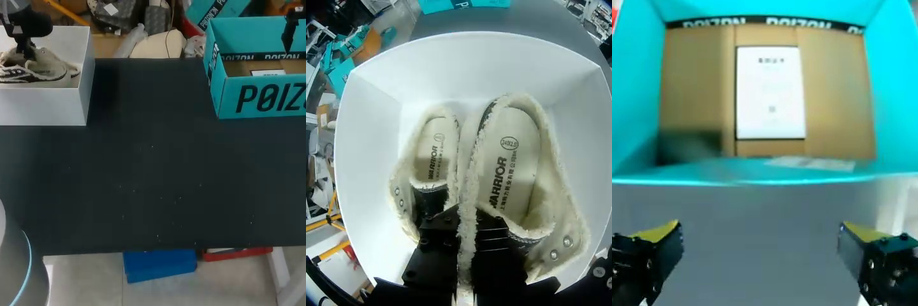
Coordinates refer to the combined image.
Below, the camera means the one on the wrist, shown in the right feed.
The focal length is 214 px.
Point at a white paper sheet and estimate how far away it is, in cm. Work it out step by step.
Position in the image: (769, 92)
Opposite edges: (735, 93), (804, 93)
Size in the image = 804 − 735 = 69 px
Physical size ≈ 11.5 cm
Depth = focal length × physical size ÷ size in the image = 214 × 11.5 ÷ 69 = 35.7 cm
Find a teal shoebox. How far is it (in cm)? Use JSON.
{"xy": [636, 84], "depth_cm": 26.3}
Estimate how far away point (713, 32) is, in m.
0.342
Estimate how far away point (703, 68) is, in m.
0.344
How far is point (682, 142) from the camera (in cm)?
34.5
